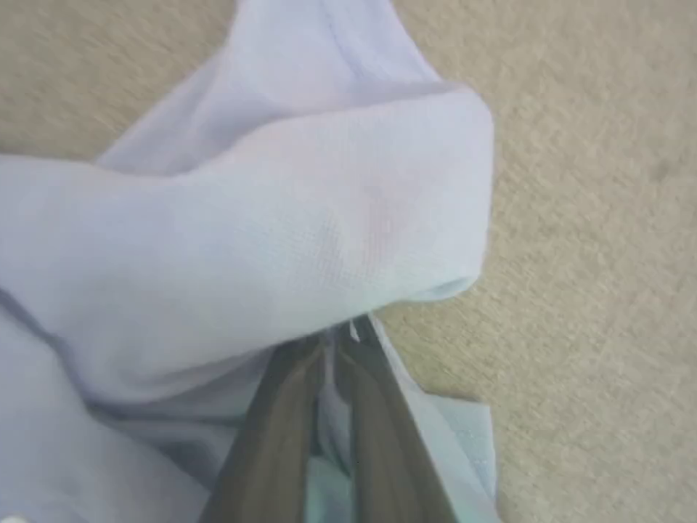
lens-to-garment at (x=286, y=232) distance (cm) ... 8.5
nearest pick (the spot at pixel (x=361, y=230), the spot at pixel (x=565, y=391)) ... spot at pixel (x=361, y=230)
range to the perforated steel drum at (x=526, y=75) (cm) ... Not in view
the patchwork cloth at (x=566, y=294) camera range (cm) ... Not in this picture
